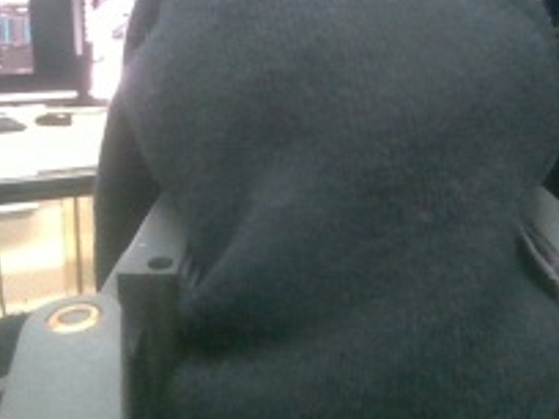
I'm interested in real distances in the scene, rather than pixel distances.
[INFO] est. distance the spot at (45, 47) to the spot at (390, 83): 172.3 centimeters
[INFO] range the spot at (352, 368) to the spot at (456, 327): 1.3 centimeters
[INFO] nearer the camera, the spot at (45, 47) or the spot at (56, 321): the spot at (56, 321)
